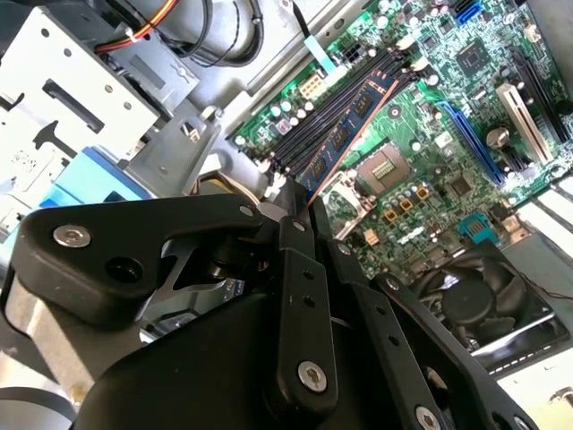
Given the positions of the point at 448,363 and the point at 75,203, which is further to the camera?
the point at 75,203

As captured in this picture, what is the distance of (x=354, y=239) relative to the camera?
375 mm

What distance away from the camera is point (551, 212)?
12.97 inches

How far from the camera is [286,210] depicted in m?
0.136

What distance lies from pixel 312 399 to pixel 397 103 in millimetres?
293

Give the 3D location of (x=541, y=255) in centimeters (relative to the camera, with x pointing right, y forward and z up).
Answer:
(22.3, 30.6, -3.6)

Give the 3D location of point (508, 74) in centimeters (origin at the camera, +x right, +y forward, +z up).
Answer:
(18.6, 29.3, 11.7)

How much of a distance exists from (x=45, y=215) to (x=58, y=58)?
116mm

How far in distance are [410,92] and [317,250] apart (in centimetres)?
23.6

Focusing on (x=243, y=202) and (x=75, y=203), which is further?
(x=75, y=203)

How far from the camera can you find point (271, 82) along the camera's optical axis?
11.97 inches

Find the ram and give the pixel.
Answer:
(350, 125)

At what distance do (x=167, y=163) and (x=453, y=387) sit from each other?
0.619 feet

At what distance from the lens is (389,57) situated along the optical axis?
0.921 feet

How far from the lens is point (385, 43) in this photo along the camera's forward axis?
0.919 ft

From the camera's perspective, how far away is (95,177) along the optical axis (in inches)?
6.70

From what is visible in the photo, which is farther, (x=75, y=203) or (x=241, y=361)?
(x=75, y=203)

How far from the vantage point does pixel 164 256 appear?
8.7cm
